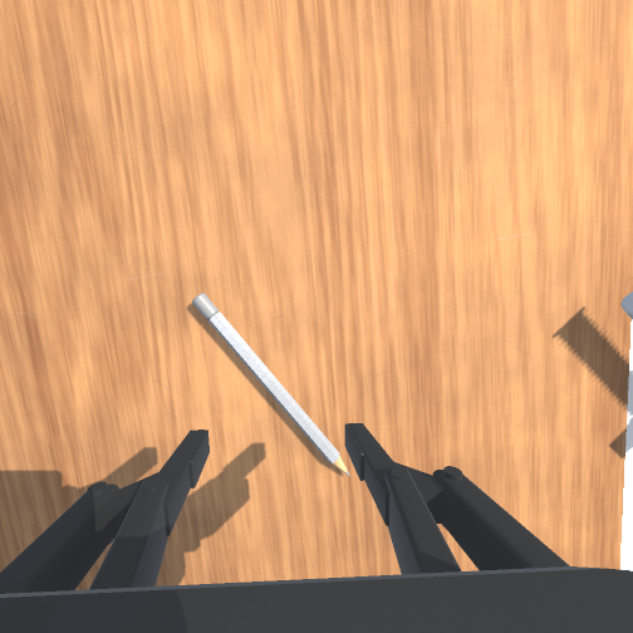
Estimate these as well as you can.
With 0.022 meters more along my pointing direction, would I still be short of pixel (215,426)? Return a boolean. True
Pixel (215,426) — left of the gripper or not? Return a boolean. True
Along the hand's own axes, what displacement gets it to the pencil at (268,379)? That's 0.005 meters to the left, 0.010 meters up and 0.047 meters forward.
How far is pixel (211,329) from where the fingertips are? Estimated at 0.077 meters.
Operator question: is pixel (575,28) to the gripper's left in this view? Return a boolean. False
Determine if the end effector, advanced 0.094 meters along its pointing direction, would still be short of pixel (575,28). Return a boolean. False
